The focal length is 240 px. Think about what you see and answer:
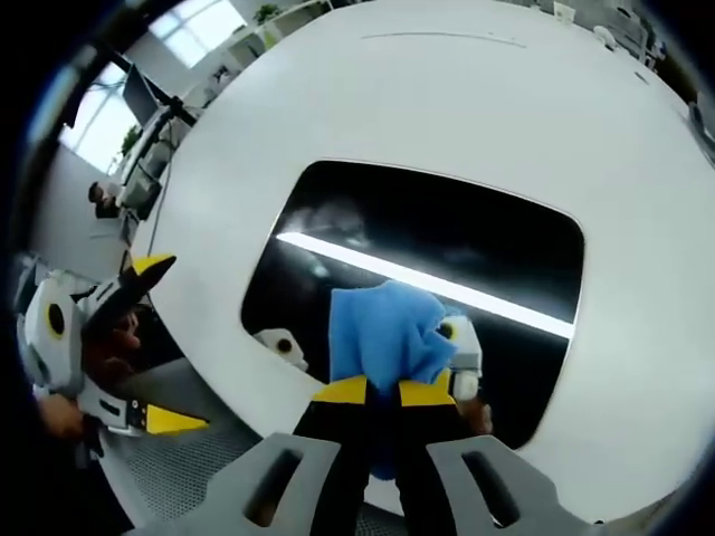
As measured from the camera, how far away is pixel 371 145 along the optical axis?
0.183 meters

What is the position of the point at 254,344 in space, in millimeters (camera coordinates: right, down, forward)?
(-94, 59, 169)

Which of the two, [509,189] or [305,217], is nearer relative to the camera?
[509,189]

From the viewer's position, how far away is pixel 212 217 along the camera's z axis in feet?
0.762

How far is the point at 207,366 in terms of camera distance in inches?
7.10

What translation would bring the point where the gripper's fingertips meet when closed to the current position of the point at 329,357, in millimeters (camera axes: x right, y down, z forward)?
(-38, 0, 16)

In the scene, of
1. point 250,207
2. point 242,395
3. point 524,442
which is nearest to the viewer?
point 524,442

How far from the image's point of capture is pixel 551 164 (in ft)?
0.436

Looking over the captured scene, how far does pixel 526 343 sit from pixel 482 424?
0.054m

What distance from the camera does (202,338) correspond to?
0.625ft

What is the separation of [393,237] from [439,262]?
3.4cm

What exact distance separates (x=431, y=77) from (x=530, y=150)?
145mm

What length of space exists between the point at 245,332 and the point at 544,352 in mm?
218

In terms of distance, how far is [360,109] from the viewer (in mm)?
204

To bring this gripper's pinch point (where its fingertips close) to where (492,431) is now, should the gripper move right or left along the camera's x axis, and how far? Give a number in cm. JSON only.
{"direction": "right", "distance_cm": 6.0}

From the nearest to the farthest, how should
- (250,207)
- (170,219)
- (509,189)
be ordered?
(509,189) < (250,207) < (170,219)

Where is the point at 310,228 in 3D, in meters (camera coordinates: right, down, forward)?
(-0.046, -0.034, 0.174)

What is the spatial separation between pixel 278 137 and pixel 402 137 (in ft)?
0.506

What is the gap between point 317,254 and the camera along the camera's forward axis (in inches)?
6.52

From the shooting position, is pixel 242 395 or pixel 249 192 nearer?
pixel 242 395

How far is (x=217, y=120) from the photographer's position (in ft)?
1.150

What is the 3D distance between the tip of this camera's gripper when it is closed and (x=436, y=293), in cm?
5.1

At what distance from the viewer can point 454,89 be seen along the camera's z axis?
179mm

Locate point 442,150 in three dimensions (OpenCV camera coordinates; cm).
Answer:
(5.7, -9.6, 16.2)

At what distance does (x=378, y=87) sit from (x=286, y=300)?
0.808 ft

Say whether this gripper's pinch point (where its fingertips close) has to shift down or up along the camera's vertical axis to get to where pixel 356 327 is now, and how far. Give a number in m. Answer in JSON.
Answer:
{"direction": "up", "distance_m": 0.030}
